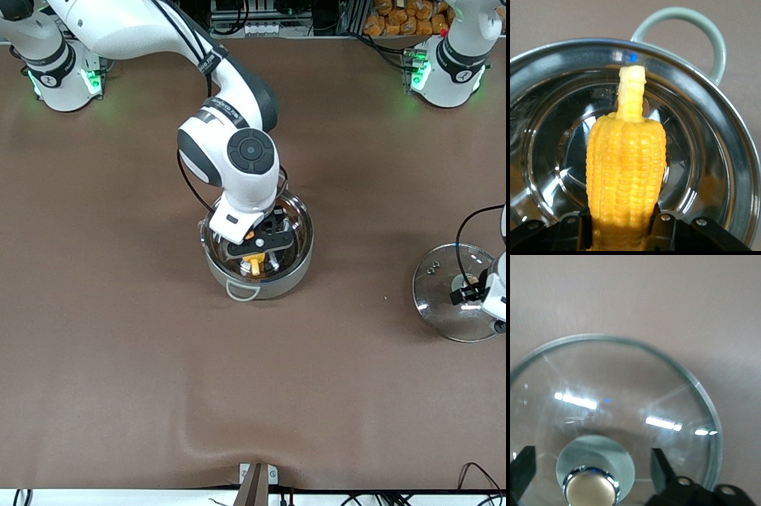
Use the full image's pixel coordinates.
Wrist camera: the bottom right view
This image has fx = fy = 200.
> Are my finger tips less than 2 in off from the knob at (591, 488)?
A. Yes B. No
A.
